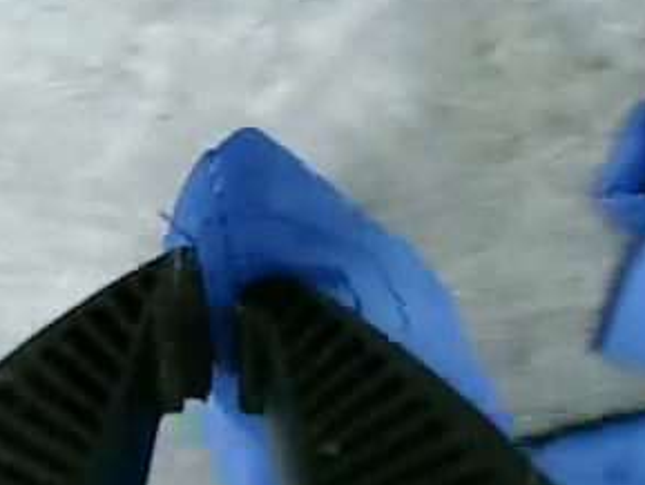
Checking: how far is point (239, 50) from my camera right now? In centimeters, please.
19.4 cm.

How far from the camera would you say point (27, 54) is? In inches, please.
7.5 in.

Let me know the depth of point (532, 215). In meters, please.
0.219 m.

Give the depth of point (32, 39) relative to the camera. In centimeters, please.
18.9 cm.

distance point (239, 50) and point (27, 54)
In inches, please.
1.6 in.

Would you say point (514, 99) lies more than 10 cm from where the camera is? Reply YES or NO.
YES.

